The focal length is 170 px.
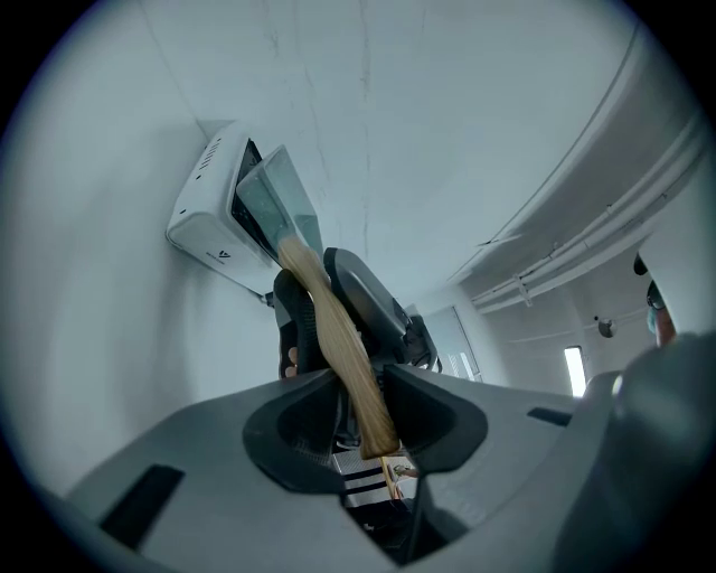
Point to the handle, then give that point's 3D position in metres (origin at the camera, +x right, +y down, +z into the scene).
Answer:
[336, 346], at (-0.013, 0.033, 0.090)

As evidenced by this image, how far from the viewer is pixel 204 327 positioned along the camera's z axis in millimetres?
165

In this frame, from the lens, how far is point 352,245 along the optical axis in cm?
69.5

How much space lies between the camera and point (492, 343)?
201.2cm

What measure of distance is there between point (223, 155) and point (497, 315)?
293.8 cm

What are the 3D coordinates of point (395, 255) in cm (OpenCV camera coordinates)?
(19.7, -17.4, 89.7)

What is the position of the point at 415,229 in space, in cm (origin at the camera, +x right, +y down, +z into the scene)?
(25.6, -26.2, 72.3)

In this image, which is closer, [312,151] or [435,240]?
[312,151]

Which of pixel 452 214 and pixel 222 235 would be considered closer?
pixel 222 235

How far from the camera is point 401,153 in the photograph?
36.9 cm

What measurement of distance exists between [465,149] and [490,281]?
238.7 centimetres

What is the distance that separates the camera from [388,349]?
11.5 centimetres

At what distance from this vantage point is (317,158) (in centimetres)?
32.6

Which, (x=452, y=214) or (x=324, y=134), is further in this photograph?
(x=452, y=214)

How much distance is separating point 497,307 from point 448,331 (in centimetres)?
72.9

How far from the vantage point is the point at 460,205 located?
0.636 metres

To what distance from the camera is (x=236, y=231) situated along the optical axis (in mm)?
162

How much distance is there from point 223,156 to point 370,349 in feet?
0.896
